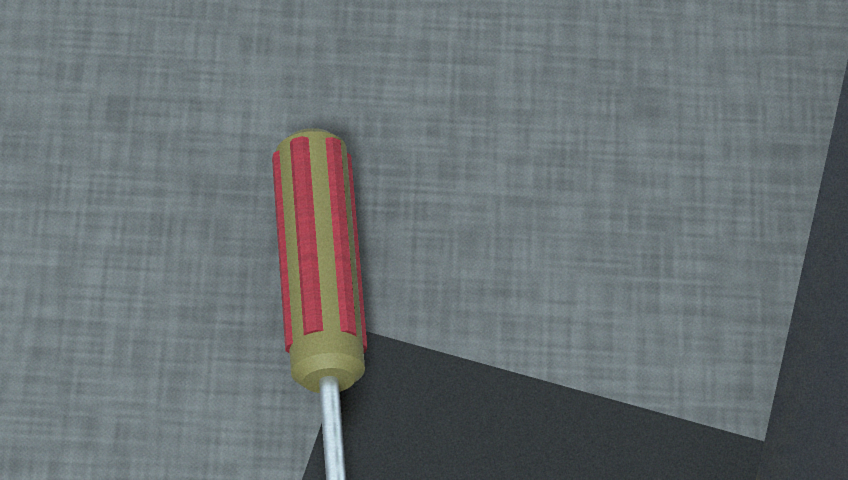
Depth of the screwdriver at pixel x=320, y=275 from the viewer? Use a full sentence.
In this image, the depth of the screwdriver at pixel x=320, y=275 is roughly 88.9 centimetres.
What is the Euclidean distance between the screwdriver at pixel x=320, y=275 and the spot at x=293, y=152? Use a full sentence.
A straight line from the screwdriver at pixel x=320, y=275 to the spot at x=293, y=152 would be 4.1 centimetres long.
What depth does the camera see the spot at x=293, y=152 at? Use a full sentence.
The distance from the camera to the spot at x=293, y=152 is 91.0 centimetres.
the depth at the spot at x=772, y=377? Use a full sentence.
Measured from the camera, the spot at x=772, y=377 is 90.4 centimetres away.
